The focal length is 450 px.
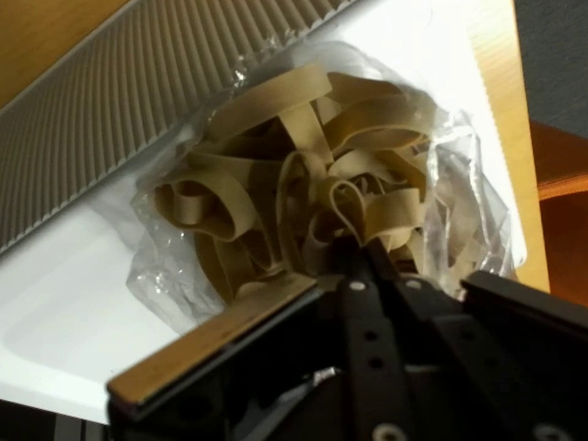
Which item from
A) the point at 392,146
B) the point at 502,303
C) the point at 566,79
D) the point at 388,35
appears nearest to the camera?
the point at 502,303

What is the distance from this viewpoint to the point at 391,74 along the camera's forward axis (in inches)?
7.89

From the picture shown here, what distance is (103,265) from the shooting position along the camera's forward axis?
0.787 ft

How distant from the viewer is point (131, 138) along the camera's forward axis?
211 mm

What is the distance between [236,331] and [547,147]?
2.975ft

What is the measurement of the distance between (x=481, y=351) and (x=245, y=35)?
17.2 centimetres

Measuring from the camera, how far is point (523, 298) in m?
0.114

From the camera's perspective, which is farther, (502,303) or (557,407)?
(502,303)

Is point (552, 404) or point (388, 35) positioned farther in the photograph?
point (388, 35)

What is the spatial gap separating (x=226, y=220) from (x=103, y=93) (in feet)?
0.424

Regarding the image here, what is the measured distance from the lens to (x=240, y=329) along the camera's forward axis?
0.340ft

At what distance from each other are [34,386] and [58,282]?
0.407 feet

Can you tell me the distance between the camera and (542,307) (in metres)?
0.110

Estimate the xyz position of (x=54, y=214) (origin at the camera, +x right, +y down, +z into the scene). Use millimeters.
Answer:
(-116, -3, 215)

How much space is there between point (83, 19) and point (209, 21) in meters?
0.121

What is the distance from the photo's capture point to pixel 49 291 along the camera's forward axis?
24.4 cm

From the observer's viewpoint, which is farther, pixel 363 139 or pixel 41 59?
pixel 41 59

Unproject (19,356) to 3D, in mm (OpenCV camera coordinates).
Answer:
(-174, 86, 281)

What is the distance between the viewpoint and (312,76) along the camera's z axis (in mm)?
166

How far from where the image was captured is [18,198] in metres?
0.241

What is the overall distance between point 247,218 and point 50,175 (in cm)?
13.0

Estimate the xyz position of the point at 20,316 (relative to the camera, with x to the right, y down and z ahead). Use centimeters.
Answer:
(-15.6, 5.5, 25.3)

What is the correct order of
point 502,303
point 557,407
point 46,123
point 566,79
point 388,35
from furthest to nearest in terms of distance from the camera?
point 566,79 > point 46,123 > point 388,35 > point 502,303 > point 557,407
